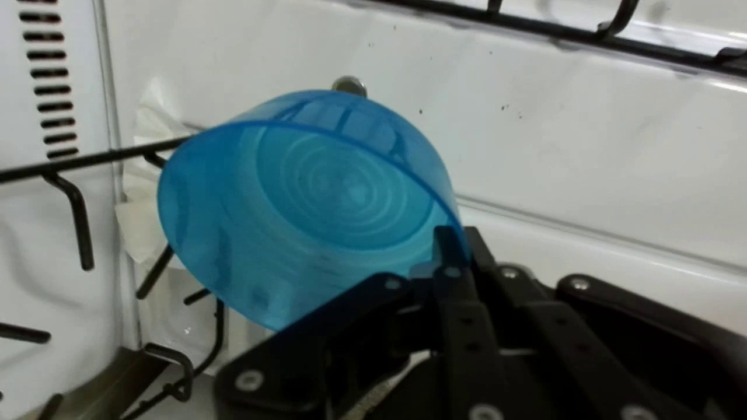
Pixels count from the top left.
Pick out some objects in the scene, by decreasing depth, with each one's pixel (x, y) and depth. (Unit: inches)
white paper towel: [144, 238]; 14.3 in
black metal stove grate: [729, 61]; 8.5 in

